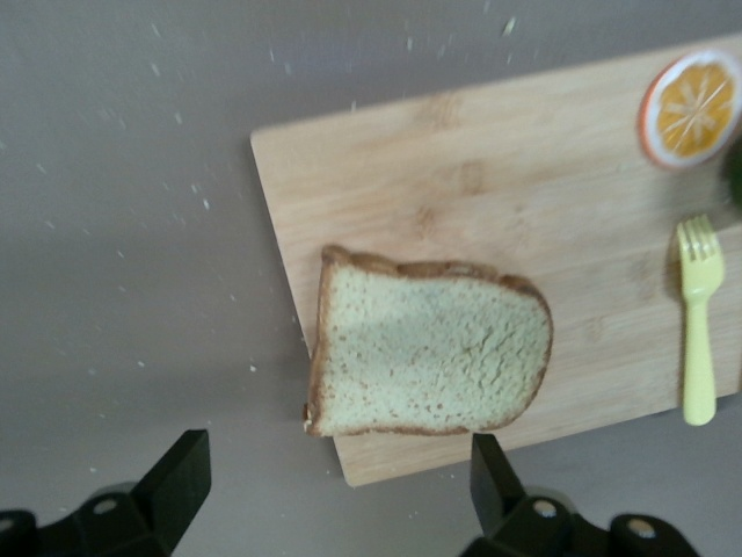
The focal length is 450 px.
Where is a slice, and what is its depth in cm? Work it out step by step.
Pixel: (431, 348)
Edge pixels: (318, 340), (545, 365)
Size in the image = sqrt((545 - 318)^2 + (365 - 340)^2) = 228 px
Actual size ≈ 13.8 cm
Depth = focal length * actual size / size in the image = 450 * 13.8 / 228 = 27.2 cm
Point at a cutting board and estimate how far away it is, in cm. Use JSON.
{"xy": [524, 174], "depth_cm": 24.6}
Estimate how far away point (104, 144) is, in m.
0.229
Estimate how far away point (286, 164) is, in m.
0.230
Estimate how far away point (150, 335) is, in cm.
26.8
